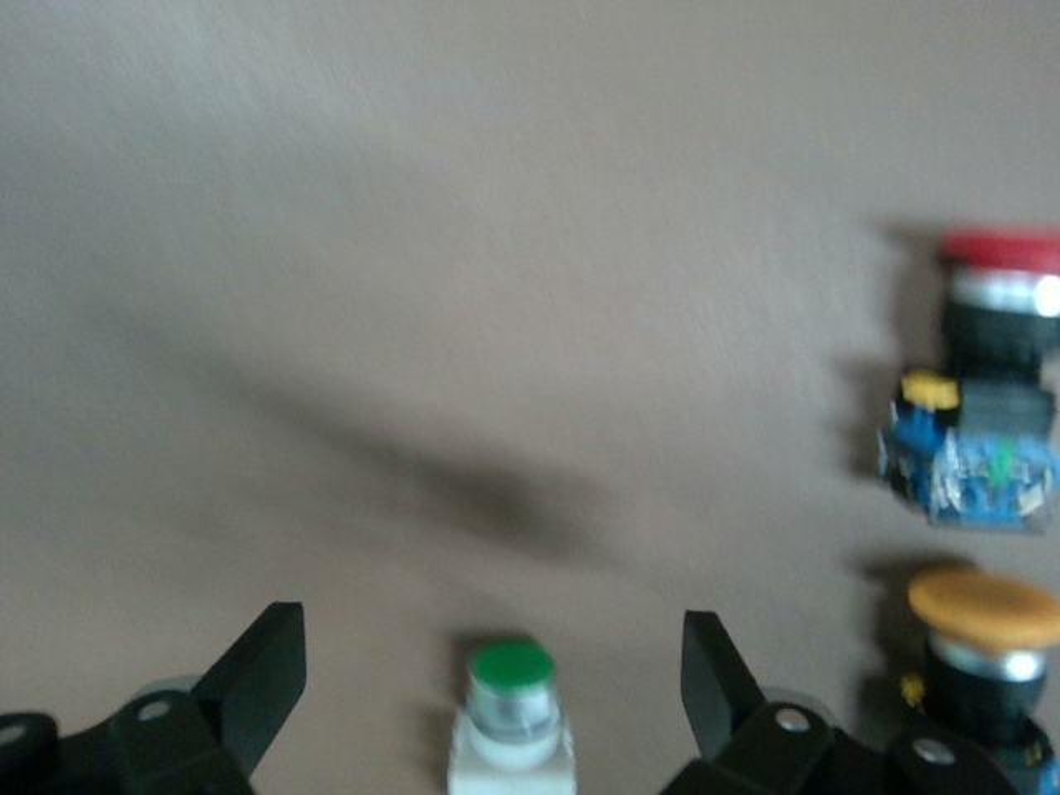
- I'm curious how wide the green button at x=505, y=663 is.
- about 25 millimetres
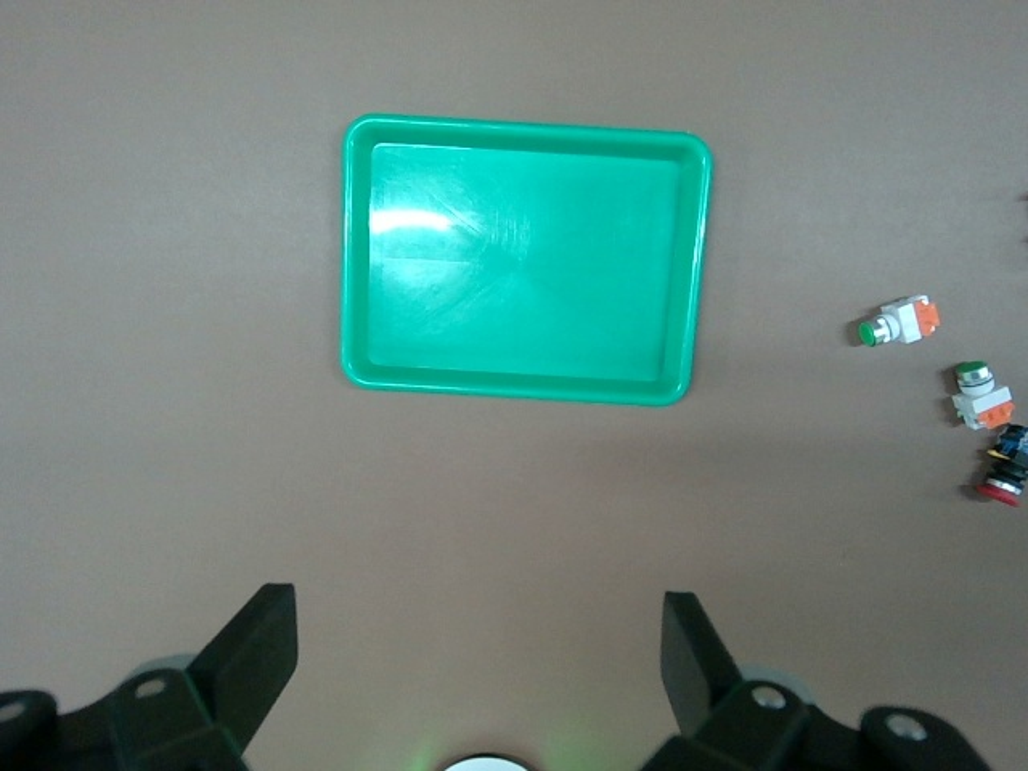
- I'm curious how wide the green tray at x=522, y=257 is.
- about 335 millimetres
